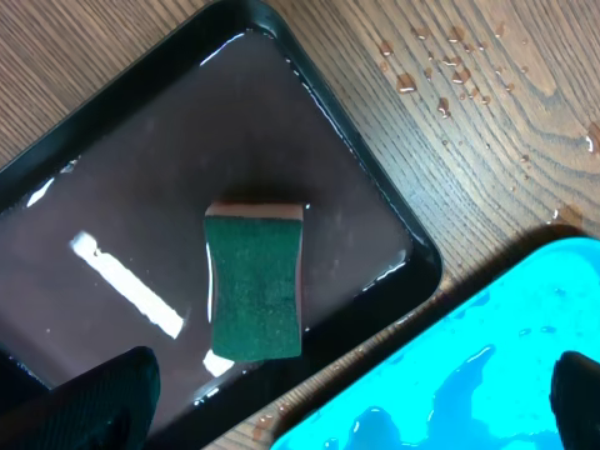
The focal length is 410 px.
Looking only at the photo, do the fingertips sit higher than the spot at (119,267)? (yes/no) no
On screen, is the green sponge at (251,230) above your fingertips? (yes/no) yes
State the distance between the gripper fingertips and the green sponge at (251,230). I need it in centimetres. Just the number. 14.1
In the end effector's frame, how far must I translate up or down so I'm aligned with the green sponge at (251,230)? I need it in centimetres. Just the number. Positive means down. 2.7
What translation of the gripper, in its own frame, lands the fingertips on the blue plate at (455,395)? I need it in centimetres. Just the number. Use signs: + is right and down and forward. 7.6, 17.6, 14.7
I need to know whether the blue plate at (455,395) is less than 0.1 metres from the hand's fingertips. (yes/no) no
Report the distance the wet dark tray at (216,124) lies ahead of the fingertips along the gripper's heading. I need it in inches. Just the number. 6.5
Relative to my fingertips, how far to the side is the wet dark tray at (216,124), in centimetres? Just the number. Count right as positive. -7.9
